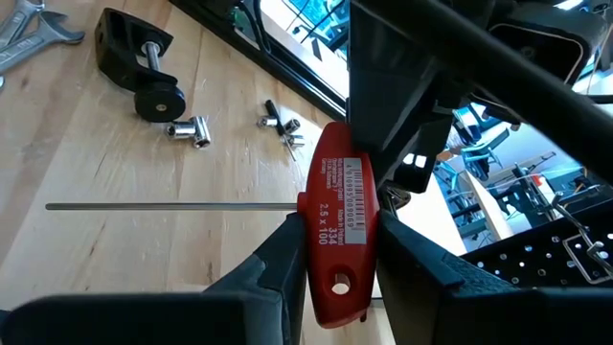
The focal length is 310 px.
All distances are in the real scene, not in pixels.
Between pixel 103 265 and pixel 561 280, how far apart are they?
14.85 inches

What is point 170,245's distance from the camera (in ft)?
0.770

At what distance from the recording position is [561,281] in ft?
0.938

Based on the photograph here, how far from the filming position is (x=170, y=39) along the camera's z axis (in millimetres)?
311

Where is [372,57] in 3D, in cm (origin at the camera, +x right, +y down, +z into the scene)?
(2.2, -4.3, 11.5)

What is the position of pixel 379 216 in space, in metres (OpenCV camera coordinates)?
(0.022, 0.014, 0.101)

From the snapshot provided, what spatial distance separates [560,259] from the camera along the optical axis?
11.44 inches

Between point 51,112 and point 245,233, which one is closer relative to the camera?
point 51,112

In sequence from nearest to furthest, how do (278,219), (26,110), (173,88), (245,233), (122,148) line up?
(26,110), (122,148), (173,88), (245,233), (278,219)

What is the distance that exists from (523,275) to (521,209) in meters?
3.201

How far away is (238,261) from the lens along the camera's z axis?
0.900 ft

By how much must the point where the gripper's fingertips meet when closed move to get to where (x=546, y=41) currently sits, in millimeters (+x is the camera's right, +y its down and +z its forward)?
(104, -83, 41)

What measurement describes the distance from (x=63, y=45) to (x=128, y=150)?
0.101m

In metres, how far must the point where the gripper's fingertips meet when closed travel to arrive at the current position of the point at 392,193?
0.478

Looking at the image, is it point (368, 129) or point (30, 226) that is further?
point (30, 226)

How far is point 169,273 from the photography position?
22.4 cm

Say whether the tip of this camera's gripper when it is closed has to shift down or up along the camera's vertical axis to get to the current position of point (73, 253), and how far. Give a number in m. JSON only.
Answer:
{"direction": "down", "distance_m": 0.030}

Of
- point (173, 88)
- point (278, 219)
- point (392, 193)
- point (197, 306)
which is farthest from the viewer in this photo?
point (392, 193)

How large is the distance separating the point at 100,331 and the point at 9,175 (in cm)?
21.2

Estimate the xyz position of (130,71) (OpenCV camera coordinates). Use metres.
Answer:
(-0.151, -0.085, 0.256)

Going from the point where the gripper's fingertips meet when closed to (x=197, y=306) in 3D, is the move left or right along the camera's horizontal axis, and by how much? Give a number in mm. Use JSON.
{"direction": "left", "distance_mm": 24}

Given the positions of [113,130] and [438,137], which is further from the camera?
[113,130]

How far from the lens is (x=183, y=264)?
0.235 m

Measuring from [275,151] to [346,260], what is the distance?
318 mm

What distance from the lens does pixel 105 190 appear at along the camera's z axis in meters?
0.219

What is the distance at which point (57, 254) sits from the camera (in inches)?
7.12

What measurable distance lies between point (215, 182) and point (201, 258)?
77 millimetres
